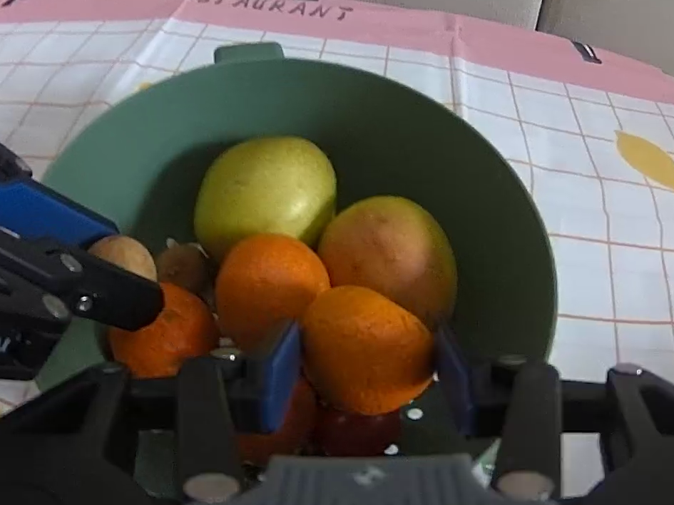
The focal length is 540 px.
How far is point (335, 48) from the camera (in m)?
0.404
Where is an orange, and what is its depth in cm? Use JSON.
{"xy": [366, 350], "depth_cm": 13.5}
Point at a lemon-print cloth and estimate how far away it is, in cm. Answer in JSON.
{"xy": [663, 276], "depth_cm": 29.2}
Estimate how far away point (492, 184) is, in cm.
22.7
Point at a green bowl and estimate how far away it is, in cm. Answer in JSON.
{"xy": [136, 167], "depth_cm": 23.2}
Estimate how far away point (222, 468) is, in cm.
6.1
